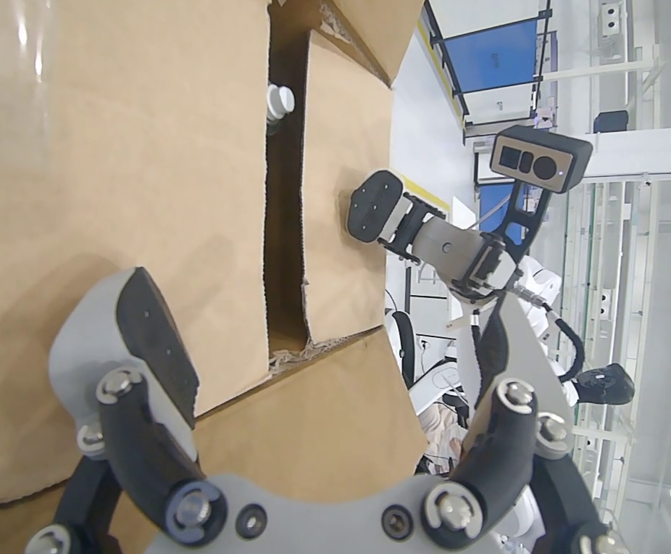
> Find the real distance, not the image one, between the spot at pixel 345,343 and the spot at pixel 93,547. No need to be exact.
roughly 22 cm
> How far is the spot at pixel 201,197 from me, looking through this camera? No need to be exact.
roughly 13 cm
> Along the viewing direction, how far away is the spot at pixel 565,38? No need to be exact.
roughly 444 cm
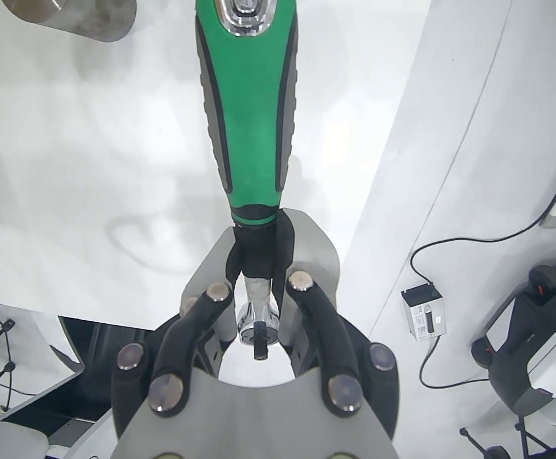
> Find the real distance, not the image one, between the spot at pixel 64,232 and the spot at pixel 147,171. No need to be exact.
roughly 10 cm
> How far is the spot at pixel 492,17 from me, looking through this camera? No need to be exact.
roughly 58 cm
> Along the viewing direction, how far away is the spot at pixel 147,171? No need to be exact.
roughly 16 cm
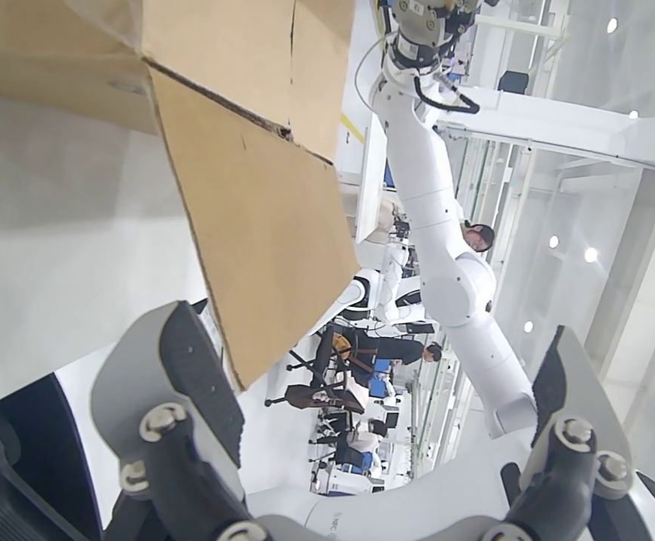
> Find the real distance, not the image one, between the spot at pixel 1,416 and the spot at pixel 1,151. No need to be exact.
roughly 68 cm
> How far is the spot at pixel 594,434 from me, looking through this camera? No need to be exact.
roughly 7 cm
> Along the viewing direction, how far away is the spot at pixel 280,40? No need to be exact.
roughly 22 cm
